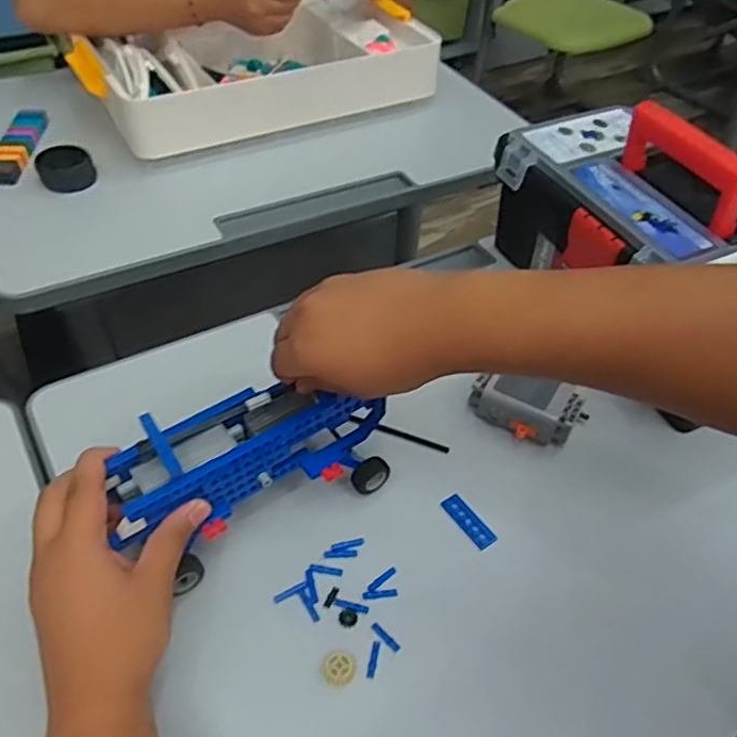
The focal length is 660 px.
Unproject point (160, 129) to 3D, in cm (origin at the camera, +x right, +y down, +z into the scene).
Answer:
(-24.3, -27.7, 80.4)

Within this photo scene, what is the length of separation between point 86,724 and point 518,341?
284mm

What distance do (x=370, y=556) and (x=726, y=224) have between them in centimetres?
37.9

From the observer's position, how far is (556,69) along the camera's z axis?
8.071 feet

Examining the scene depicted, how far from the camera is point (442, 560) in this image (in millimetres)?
462

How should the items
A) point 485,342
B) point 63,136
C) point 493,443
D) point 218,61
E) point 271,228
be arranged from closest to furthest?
point 485,342
point 493,443
point 271,228
point 63,136
point 218,61

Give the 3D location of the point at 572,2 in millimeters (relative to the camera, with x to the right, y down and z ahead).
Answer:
(576, -1023, 1943)

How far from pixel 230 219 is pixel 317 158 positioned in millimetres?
239

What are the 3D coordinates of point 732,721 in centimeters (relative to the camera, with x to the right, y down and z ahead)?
(23.0, 22.3, 39.4)

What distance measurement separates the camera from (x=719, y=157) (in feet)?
1.65

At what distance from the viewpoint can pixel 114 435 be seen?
52.6cm

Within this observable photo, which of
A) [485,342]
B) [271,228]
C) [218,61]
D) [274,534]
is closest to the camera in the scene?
[485,342]

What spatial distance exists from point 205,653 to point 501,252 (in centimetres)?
50.0

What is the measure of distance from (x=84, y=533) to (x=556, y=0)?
6.701ft

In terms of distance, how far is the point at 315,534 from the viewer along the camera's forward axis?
1.554 ft

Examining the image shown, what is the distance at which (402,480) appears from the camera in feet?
1.67

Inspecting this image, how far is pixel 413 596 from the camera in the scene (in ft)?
1.45

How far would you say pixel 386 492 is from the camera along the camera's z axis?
0.50 meters

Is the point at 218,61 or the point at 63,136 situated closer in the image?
the point at 63,136

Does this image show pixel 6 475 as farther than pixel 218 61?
No

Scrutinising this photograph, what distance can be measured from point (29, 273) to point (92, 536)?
1.696 ft

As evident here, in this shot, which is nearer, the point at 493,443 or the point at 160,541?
the point at 160,541

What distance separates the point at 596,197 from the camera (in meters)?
0.56
